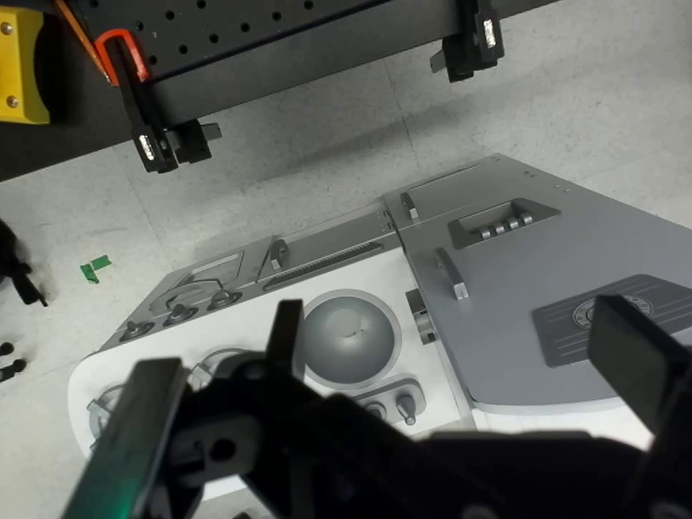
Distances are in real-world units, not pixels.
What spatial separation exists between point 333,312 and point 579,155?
0.722 meters

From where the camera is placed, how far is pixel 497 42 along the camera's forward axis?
0.370 m

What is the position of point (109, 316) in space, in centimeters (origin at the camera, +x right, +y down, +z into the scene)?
(-56.4, 13.5, 127.2)

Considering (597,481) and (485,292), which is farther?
(485,292)

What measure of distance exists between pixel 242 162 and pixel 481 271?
728mm

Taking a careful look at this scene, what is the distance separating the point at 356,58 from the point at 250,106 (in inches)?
29.98

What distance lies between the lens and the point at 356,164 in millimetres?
1167

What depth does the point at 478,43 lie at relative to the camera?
14.70 inches

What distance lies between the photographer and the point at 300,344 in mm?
133

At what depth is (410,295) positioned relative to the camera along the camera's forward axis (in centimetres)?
69.5

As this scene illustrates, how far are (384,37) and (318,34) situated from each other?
52 mm

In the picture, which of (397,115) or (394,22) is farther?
(397,115)

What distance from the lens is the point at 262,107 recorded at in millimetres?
1131

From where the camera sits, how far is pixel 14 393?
4.379ft

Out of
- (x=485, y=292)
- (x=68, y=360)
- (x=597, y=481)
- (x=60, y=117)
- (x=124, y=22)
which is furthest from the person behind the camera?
(x=68, y=360)

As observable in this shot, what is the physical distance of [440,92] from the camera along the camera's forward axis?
112.2 cm

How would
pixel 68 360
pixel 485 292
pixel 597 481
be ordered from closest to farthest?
1. pixel 597 481
2. pixel 485 292
3. pixel 68 360

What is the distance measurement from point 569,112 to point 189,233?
0.880 metres

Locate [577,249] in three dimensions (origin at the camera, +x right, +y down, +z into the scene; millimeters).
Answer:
(240, -10, 545)

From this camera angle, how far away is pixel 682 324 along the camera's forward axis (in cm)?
37.5

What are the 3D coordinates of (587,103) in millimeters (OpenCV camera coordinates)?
(520, -336, 1128)

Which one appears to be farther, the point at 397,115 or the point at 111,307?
the point at 111,307

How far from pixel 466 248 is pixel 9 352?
3.842ft
